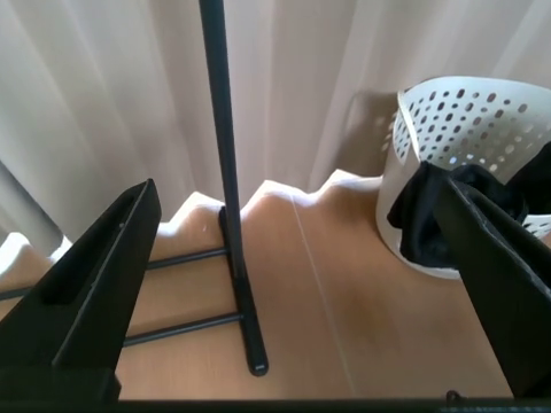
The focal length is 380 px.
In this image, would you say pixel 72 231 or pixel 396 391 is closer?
pixel 396 391

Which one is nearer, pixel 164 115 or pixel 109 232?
pixel 109 232

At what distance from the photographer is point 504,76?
0.84m

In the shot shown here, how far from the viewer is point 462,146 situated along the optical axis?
3.251 ft

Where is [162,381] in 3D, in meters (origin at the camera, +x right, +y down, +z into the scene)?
(-0.230, 0.356, 0.767)

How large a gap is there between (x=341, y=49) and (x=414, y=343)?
2.059 feet

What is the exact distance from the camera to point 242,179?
0.92 metres

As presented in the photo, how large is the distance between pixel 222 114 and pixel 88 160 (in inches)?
18.06

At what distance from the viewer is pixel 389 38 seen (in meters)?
0.72

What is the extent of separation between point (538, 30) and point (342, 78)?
0.41m

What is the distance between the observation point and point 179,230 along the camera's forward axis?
0.97m

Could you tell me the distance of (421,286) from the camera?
2.977ft

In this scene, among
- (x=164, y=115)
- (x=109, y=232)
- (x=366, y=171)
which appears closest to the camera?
(x=109, y=232)

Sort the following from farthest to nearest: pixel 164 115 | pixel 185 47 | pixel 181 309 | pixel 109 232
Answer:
pixel 181 309
pixel 164 115
pixel 185 47
pixel 109 232

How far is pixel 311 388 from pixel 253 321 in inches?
7.02

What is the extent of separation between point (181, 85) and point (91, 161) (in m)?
0.26

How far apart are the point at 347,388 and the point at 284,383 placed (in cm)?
12.9

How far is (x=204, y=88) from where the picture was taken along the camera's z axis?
69.3 cm

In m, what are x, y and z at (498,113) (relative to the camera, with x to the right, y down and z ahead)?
(0.524, -0.220, 0.892)

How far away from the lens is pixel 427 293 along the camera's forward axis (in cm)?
89.8

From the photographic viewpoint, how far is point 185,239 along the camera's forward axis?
3.155ft

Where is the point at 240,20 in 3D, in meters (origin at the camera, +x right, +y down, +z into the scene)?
(-0.057, -0.305, 0.618)

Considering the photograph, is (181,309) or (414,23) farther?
(181,309)
